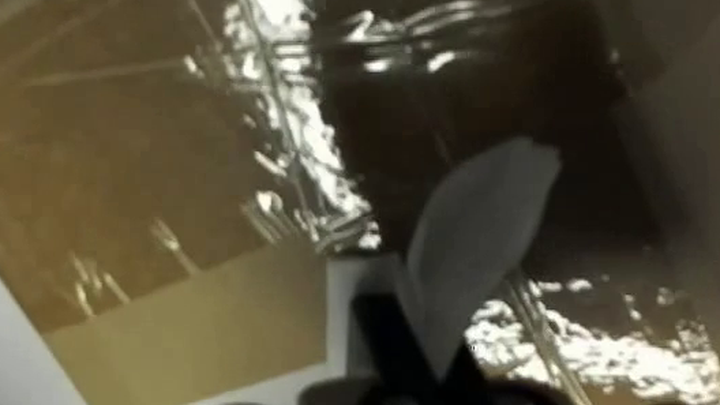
How far does the camera sit from the thin white sheet located at (486, 224)? A rough figure will do. Answer in a sentence.
The depth of the thin white sheet located at (486, 224) is 15 centimeters.

distance the thin white sheet located at (486, 224) and the surface at (363, 359)
A rough figure will do. Answer in a sentence.
Measured in 3D, the distance from the thin white sheet located at (486, 224) to the surface at (363, 359) is 3 centimeters.

How far is the surface at (363, 359) from where the picture was taken? A rough figure will do. Answer in a sentence.
Measured from the camera, the surface at (363, 359) is 15 centimeters away.

From the surface at (491, 386), how far is the surface at (445, 239)? A rough figure will do. Answer in a sentence.
A straight line from the surface at (491, 386) to the surface at (445, 239) would be 3 centimeters long.

